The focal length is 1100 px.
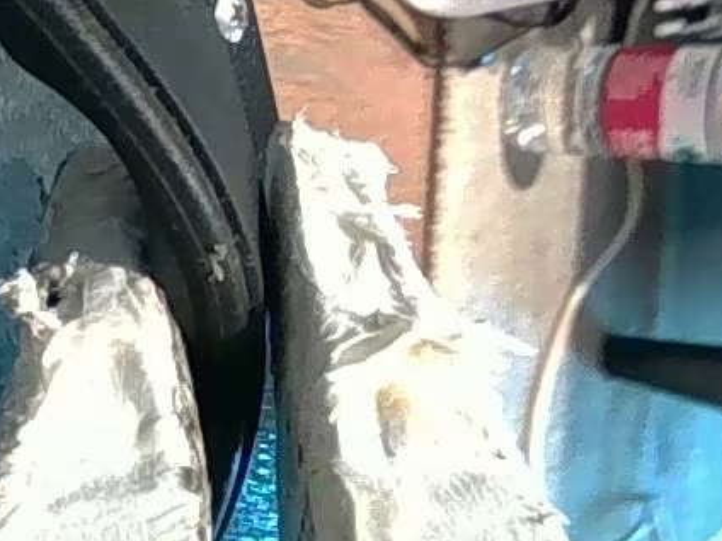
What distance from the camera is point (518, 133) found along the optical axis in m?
0.766

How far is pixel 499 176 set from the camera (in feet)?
2.531

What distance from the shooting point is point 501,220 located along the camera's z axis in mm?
779

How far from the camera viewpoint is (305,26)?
59.0 centimetres
